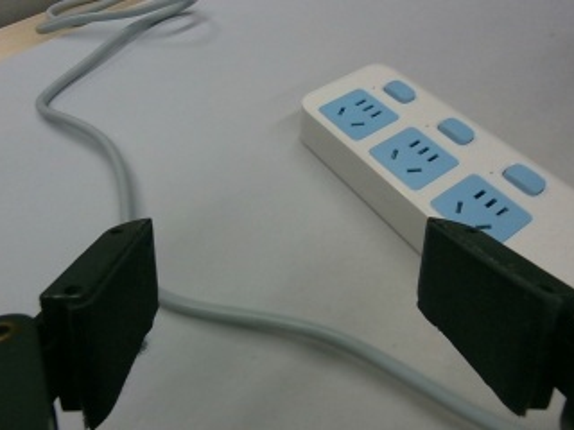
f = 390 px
Guess how far pixel (372, 362) is from the lens. (in m) Number only.
0.175

Determine whether the power strip at (452, 169) is positioned at a distance of less than 0.5 metres from the camera. (yes/no)
yes

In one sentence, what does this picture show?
It shows a robot gripper's dark fingers over a pale surface with a white and blue power strip and a long grey cable.

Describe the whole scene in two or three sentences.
A white power strip with blue sockets and blue switches sits on a pale grey surface, on the right side of the view. A grey cable winds across the surface from the upper left to the lower right. Two dark gripper fingers reach in from the left and right edges.

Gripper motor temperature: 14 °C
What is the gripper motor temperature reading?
The gripper motor temperature is 14 °C.

